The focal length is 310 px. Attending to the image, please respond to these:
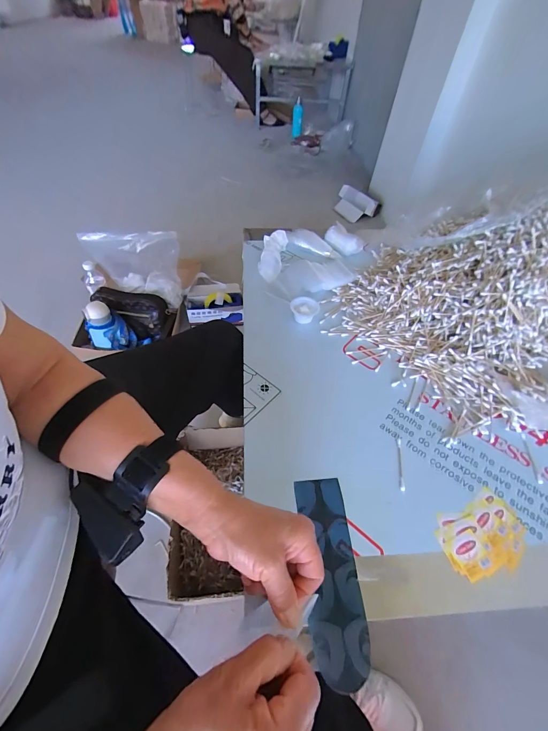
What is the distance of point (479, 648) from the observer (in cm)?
67.2

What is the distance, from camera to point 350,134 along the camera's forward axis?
2180 millimetres

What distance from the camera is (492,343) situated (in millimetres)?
491

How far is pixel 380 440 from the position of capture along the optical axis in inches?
17.74

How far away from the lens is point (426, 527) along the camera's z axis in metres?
0.38

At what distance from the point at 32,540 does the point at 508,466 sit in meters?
0.55

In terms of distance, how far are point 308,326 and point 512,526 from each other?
406mm

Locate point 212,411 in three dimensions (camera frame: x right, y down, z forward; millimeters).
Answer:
(-185, 137, 933)

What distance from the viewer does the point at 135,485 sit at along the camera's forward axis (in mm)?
256

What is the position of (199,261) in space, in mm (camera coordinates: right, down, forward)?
(-333, -462, 1393)

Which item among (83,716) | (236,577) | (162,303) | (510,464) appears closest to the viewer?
(83,716)

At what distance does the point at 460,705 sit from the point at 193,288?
52.26 inches

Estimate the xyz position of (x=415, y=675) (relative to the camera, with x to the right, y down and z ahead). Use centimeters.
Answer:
(28.7, 63.0, 63.6)

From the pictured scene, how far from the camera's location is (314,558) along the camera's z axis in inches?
10.53

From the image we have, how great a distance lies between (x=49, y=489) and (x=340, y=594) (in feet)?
1.00

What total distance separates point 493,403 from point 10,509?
572 millimetres

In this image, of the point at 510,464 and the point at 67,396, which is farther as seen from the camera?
the point at 510,464

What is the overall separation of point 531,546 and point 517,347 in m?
0.28

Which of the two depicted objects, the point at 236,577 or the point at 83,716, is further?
the point at 236,577

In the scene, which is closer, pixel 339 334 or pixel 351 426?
pixel 351 426

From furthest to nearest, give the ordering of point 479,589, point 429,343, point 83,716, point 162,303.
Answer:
point 162,303
point 429,343
point 479,589
point 83,716

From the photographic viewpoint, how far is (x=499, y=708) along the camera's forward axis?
0.62m

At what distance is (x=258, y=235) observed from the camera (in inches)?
29.96
